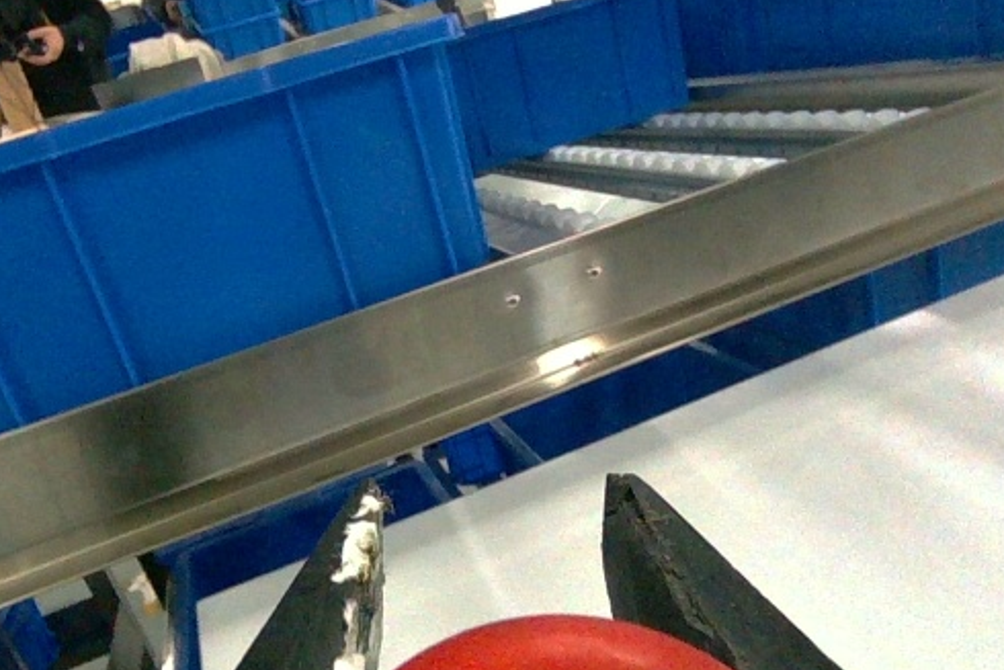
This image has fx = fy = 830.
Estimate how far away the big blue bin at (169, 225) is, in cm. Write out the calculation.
Real size: about 14.6 cm
Opposite edges: (134, 105), (209, 359)
Apparent size = sqrt((209 - 134)^2 + (359 - 105)^2) = 265 px
Depth = focal length * real size / apparent size = 830 * 14.6 / 265 = 45.7 cm
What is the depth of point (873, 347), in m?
0.65
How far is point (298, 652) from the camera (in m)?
0.07
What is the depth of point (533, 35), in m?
0.95
